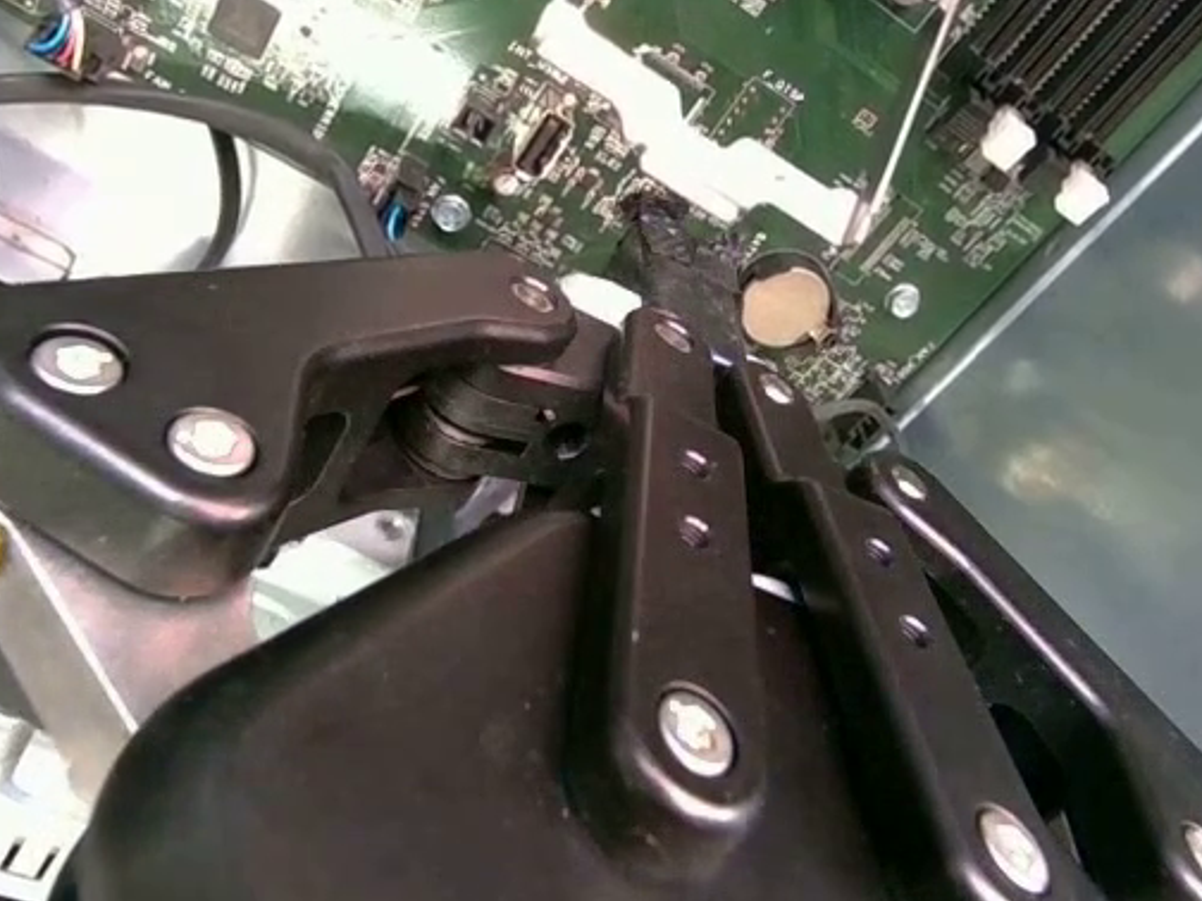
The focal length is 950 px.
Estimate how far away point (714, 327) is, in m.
0.140
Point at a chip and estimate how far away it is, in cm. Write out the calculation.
Pixel: (246, 20)
Edges: (215, 6), (272, 35)
Span in the image = √((272 - 215)² + (35 - 6)²) = 64 px
Physical span ≈ 1.1 cm
Depth = focal length · physical span / span in the image = 950 · 1.1 / 64 = 16.3 cm
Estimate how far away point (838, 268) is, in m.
0.207
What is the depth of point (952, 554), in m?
0.110
